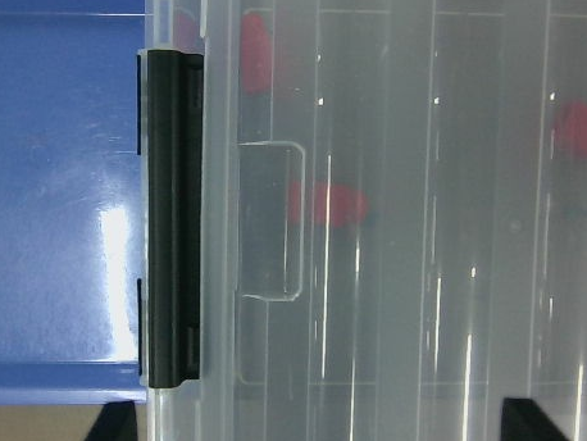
[INFO] pixel (13, 33) observed depth (cm): 45.3
[INFO] pixel (105, 154) depth (from camera) (cm): 46.9
[INFO] pixel (146, 123) z distance from camera (cm): 30.2
[INFO] closest to lens, pixel (162, 124) or pixel (17, 328): pixel (162, 124)
[INFO] pixel (81, 204) distance from lens (cm): 47.3
[INFO] pixel (118, 255) depth from viewpoint (cm): 48.0
[INFO] pixel (81, 204) to pixel (105, 154) dist (cm): 4.5
